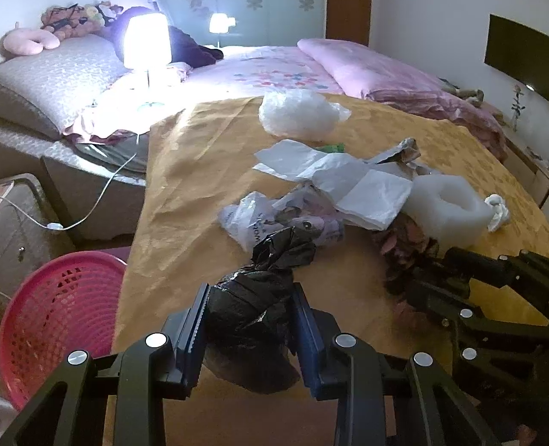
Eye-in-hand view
Is the point at 259,204 less than 10 inches away from where the picture was taken? True or false? -> true
What's the distance to the bed near 180,182 from the camera position? -> 9.7 inches
I want to know how far the pink basket near 56,319 is from the camera. -> 9.3 inches
How far off is the knotted black bag near 249,298 from whoever took this picture? -> 4.0 inches
Camera-to-point at 394,275 range? -> 6.9 inches
